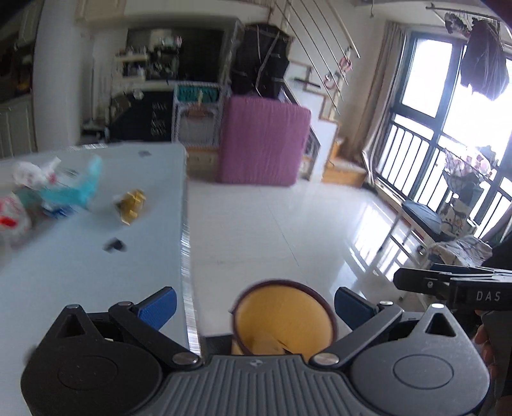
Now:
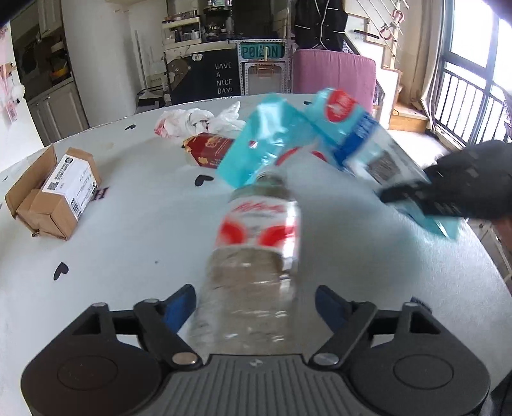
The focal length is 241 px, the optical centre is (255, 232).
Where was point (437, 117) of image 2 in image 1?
[378, 171]
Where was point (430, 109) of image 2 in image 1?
[371, 163]
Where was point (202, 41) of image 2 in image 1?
[146, 78]
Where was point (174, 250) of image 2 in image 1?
out of view
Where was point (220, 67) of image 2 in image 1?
[157, 108]
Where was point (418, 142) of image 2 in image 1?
[352, 196]
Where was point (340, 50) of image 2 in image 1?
[275, 98]
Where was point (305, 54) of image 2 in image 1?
[235, 100]
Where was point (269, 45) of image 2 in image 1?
[205, 89]
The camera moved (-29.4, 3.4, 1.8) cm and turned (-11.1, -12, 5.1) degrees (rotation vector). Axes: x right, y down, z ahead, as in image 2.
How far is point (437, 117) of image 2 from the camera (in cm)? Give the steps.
In image 1: (378, 171)
Lens distortion: too large to triangulate
Estimated depth: about 198.1 cm
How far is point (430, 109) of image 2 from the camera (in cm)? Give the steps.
In image 1: (371, 163)
Lens distortion: too large to triangulate
Estimated depth: about 195.5 cm
